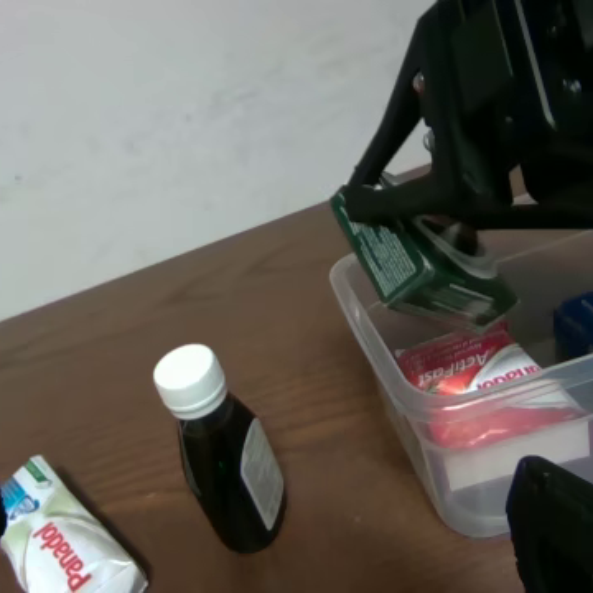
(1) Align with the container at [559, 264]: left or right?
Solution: Right
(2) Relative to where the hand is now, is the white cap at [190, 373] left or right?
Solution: Left
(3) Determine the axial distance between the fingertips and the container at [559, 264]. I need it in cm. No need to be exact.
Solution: 23cm
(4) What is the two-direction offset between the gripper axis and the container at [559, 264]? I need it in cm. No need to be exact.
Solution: 19cm right / 5cm down
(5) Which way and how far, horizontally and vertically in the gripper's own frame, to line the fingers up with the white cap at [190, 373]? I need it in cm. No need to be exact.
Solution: 2cm left / 6cm down
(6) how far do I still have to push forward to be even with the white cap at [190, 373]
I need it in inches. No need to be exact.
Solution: 5in
